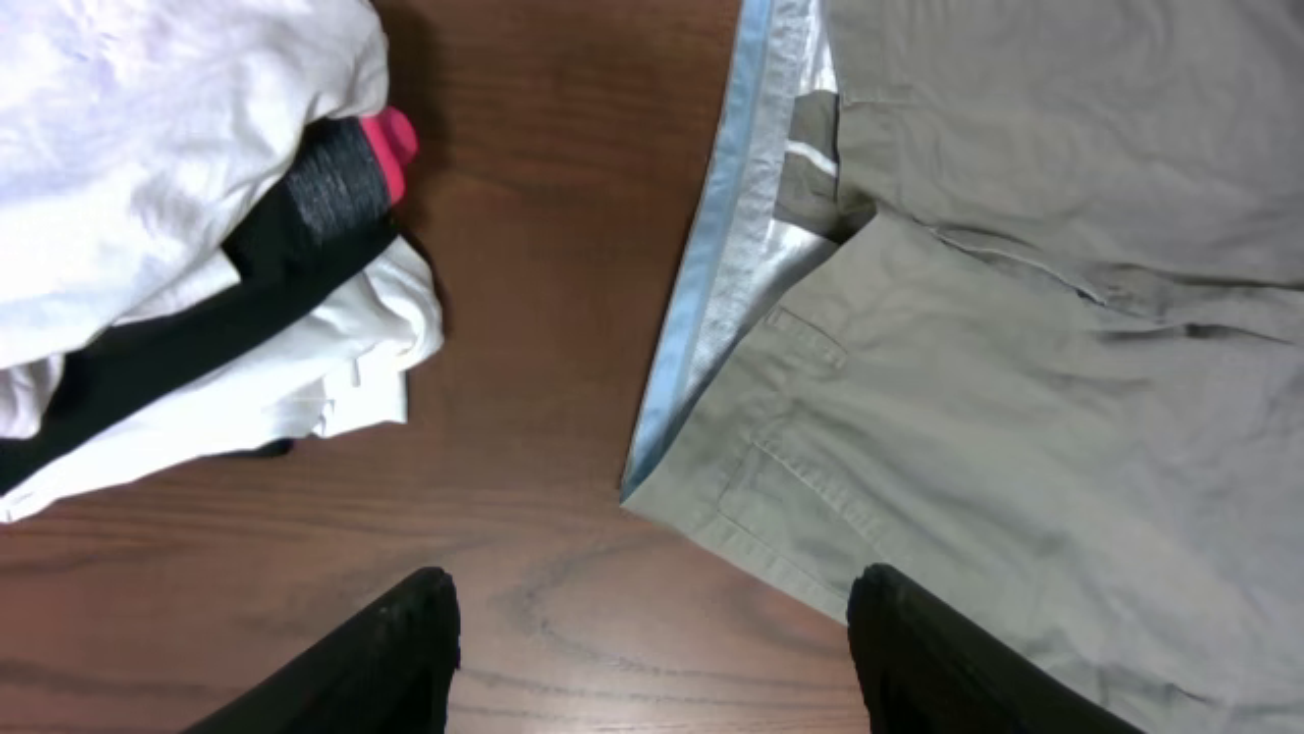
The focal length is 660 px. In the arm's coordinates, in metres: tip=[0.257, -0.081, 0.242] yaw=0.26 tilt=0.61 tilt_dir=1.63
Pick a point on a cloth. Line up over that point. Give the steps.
Cloth: pixel (166, 92)
Spot straight below the gripper: (587, 500)
Error right in the picture ≈ -0.153 m
Error up in the picture ≈ 0.143 m
Picture right, in the arm's axes = (cos(yaw), sin(yaw)) = (cos(0.26), sin(0.26)) = (0.966, 0.257)
Picture up, in the arm's axes = (-sin(yaw), cos(yaw)) = (-0.257, 0.966)
Move = error right × picture right + error up × picture up = -0.153 × (0.966, 0.257) + 0.143 × (-0.257, 0.966) = (-0.185, 0.099) m
New position = tip + move = (0.257, -0.081) + (-0.185, 0.099) = (0.072, 0.018) m
Length of the move = √((-0.185)² + 0.099²) = 0.210 m
Lined up before the move (within 0.02 m)? 0.210 ≥ 0.02, so no
